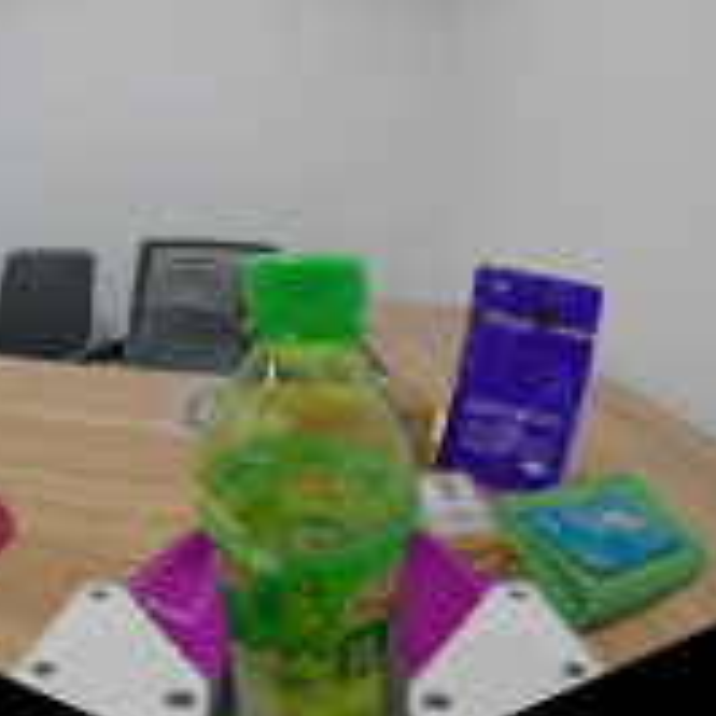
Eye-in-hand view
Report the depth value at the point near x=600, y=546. 0.266m
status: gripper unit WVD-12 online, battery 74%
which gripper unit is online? WVD-12
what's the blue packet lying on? a folded green cloth
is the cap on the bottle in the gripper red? No, the bottle's cap is green.
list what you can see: A bottle between the gripper fingers, a purple pouch, a green cloth with a blue packet on it, a small white card with black markings, a wooden table and two dark chairs.
